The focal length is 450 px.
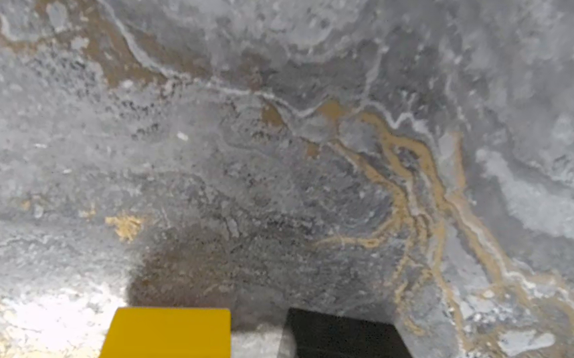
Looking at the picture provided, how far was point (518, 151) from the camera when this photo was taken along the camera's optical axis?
4.80 inches

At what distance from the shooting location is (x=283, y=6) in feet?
0.352

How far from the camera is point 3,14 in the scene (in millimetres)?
100

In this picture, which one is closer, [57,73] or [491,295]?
[57,73]

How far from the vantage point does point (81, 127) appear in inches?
4.24

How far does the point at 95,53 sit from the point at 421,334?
0.112 meters

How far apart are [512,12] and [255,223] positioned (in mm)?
74

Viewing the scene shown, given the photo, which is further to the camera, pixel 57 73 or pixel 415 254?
pixel 415 254

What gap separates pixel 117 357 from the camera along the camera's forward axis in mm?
91

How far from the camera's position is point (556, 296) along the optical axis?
0.437 feet

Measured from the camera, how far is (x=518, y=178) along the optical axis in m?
0.123

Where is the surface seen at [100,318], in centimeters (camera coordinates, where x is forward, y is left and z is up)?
(11.9, 5.3, -3.7)

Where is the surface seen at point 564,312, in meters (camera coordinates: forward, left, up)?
(0.135, -0.078, -0.036)

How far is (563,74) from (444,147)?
0.098ft

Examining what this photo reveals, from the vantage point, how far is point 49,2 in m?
0.101

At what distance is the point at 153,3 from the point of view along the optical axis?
0.104 meters

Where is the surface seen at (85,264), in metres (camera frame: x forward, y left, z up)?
(0.115, 0.055, -0.022)

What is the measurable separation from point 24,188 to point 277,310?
0.074 metres

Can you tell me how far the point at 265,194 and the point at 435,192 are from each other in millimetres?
44
